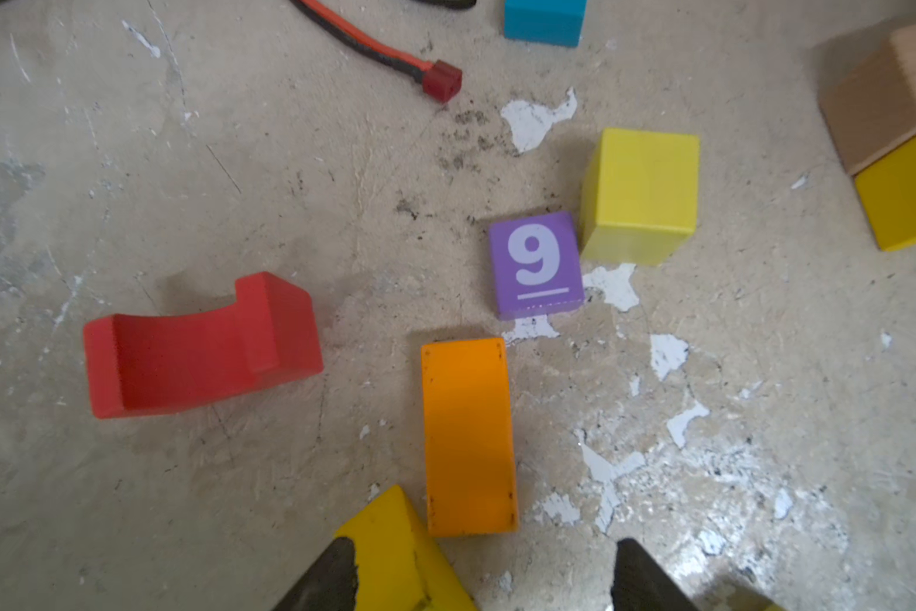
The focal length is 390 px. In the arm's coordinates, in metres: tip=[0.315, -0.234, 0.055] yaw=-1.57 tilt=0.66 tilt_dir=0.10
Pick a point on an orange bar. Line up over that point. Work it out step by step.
Orange bar: at (468, 436)
Where the gripper would land: (487, 533)
Gap right in the image ≈ -0.006 m
Gap up in the image ≈ 0.027 m
Image right, in the arm's axes = (cos(yaw), sin(yaw)) = (cos(-1.57), sin(-1.57)) = (0.001, -1.000)
Image up, in the arm's axes = (-sin(yaw), cos(yaw)) = (1.000, 0.001)
Move = gap right · image right + gap up · image up = -0.006 · (0.001, -1.000) + 0.027 · (1.000, 0.001) = (0.027, 0.006) m
Target = tip + move = (0.315, -0.234) + (0.027, 0.006) = (0.342, -0.228) m
Distance to move = √(0.027² + 0.006²) = 0.028 m
Lined up already (within 0.02 m)? 0.028 ≥ 0.02, so no
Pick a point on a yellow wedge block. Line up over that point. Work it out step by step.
Yellow wedge block: at (405, 589)
Where the gripper would land: (487, 533)
Gap right in the image ≈ -0.022 m
Gap up in the image ≈ -0.012 m
Image right, in the arm's axes = (cos(yaw), sin(yaw)) = (cos(-1.57), sin(-1.57)) = (0.001, -1.000)
Image up, in the arm's axes = (-sin(yaw), cos(yaw)) = (1.000, 0.001)
Move = gap right · image right + gap up · image up = -0.022 · (0.001, -1.000) + (-0.012) · (1.000, 0.001) = (-0.012, 0.022) m
Target = tip + move = (0.315, -0.234) + (-0.012, 0.022) = (0.303, -0.212) m
Distance to move = √((-0.012)² + 0.022²) = 0.025 m
Lined up already (within 0.02 m)? 0.025 ≥ 0.02, so no
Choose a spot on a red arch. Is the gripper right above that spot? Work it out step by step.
Red arch: at (199, 346)
Where the gripper would land: (487, 533)
Gap right in the image ≈ -0.100 m
Gap up in the image ≈ 0.056 m
Image right, in the arm's axes = (cos(yaw), sin(yaw)) = (cos(-1.57), sin(-1.57)) = (0.001, -1.000)
Image up, in the arm's axes = (-sin(yaw), cos(yaw)) = (1.000, 0.001)
Move = gap right · image right + gap up · image up = -0.100 · (0.001, -1.000) + 0.056 · (1.000, 0.001) = (0.056, 0.100) m
Target = tip + move = (0.315, -0.234) + (0.056, 0.100) = (0.371, -0.134) m
Distance to move = √(0.056² + 0.100²) = 0.115 m
Lined up (within 0.02 m)? 0.115 ≥ 0.02, so no
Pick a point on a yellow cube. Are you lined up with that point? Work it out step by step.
Yellow cube: at (642, 194)
Where the gripper would land: (487, 533)
Gap right in the image ≈ 0.048 m
Gap up in the image ≈ 0.094 m
Image right, in the arm's axes = (cos(yaw), sin(yaw)) = (cos(-1.57), sin(-1.57)) = (0.001, -1.000)
Image up, in the arm's axes = (-sin(yaw), cos(yaw)) = (1.000, 0.001)
Move = gap right · image right + gap up · image up = 0.048 · (0.001, -1.000) + 0.094 · (1.000, 0.001) = (0.094, -0.048) m
Target = tip + move = (0.315, -0.234) + (0.094, -0.048) = (0.409, -0.282) m
Distance to move = √(0.094² + (-0.048)²) = 0.106 m
Lined up (within 0.02 m)? 0.106 ≥ 0.02, so no
